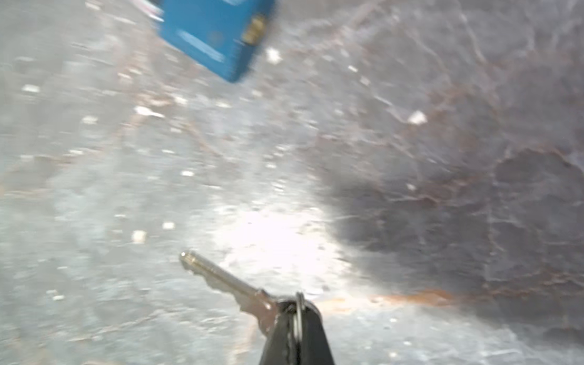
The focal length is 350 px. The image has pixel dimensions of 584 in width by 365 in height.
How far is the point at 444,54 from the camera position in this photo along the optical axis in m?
0.101

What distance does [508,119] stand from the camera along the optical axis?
0.327ft

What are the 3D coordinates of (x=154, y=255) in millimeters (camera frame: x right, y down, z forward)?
(-62, 30, 167)

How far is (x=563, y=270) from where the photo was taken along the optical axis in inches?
4.12

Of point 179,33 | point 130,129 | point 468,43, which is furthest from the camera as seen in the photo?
point 130,129

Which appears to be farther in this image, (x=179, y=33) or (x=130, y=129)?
(x=130, y=129)

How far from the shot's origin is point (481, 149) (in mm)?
104

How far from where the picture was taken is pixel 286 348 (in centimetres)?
8.4

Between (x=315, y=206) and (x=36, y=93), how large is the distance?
149 millimetres

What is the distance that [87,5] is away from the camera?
148 millimetres

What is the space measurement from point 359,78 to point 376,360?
0.095 m

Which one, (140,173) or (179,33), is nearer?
(179,33)

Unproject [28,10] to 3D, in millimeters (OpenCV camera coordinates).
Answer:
(-125, -77, 162)

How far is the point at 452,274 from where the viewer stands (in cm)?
11.7

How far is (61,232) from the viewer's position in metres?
0.189

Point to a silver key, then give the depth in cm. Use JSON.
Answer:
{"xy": [226, 280], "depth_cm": 15.0}

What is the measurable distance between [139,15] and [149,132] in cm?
4.6

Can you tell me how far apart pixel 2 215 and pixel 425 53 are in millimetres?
234
